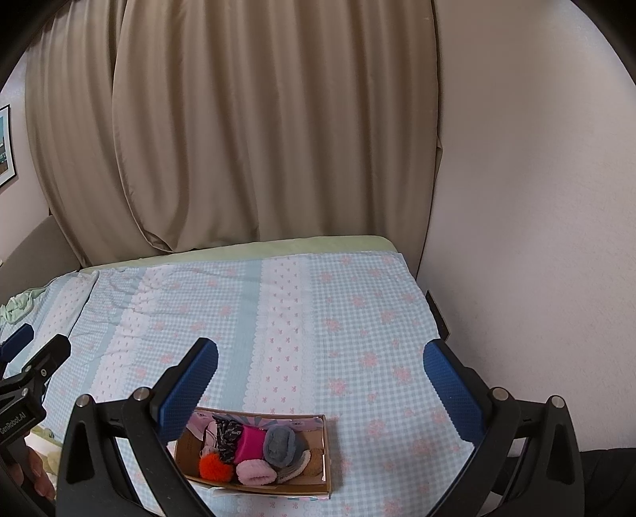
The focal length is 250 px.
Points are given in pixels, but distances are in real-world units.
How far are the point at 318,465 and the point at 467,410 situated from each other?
422 mm

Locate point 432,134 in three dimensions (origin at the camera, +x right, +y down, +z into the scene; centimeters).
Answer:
(43.2, -51.8, 73.5)

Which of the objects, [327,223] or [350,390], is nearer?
[350,390]

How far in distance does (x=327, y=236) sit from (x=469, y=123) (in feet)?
2.345

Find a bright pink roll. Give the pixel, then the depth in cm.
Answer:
(251, 440), 38.8 cm

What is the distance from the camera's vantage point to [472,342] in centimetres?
63.7

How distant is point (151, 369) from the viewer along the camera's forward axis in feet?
1.822

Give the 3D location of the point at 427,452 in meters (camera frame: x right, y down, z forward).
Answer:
(0.231, 0.380, 0.368)

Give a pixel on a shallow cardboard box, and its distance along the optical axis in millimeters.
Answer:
[327, 457], 330 millimeters

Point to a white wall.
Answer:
(537, 199)

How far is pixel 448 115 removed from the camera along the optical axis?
645mm

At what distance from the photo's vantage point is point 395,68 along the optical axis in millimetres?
609

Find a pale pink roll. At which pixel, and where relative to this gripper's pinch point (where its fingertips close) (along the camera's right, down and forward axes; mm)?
(256,471), offset (-111, 325, 191)

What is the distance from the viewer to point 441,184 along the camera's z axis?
81.5cm

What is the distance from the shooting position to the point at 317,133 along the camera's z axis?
80.7 centimetres

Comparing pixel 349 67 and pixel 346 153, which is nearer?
pixel 349 67

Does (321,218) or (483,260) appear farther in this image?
(321,218)

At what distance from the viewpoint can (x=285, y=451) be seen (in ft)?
1.172

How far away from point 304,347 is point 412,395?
0.988 ft

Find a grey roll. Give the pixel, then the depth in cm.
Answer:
[279,444], 36.3 cm

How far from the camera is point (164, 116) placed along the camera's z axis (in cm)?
63.4

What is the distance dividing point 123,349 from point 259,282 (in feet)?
1.826
